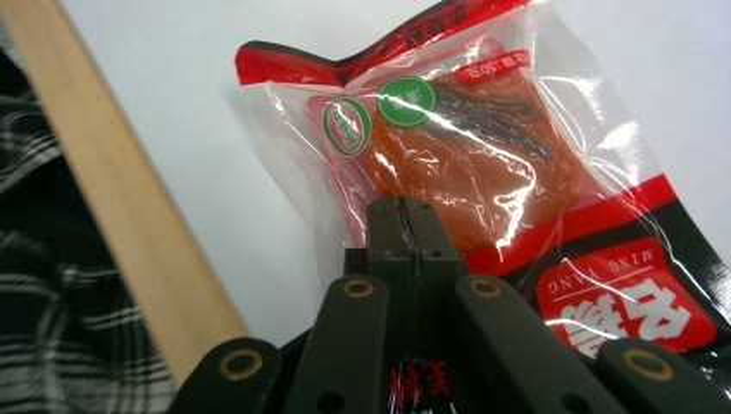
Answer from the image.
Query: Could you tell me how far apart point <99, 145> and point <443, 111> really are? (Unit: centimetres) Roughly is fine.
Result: 13 cm
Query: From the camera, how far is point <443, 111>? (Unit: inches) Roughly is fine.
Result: 5 in
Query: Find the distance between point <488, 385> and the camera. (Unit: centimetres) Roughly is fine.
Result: 6 cm
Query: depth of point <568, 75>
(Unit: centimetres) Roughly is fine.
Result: 13 cm
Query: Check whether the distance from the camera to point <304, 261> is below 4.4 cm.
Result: no
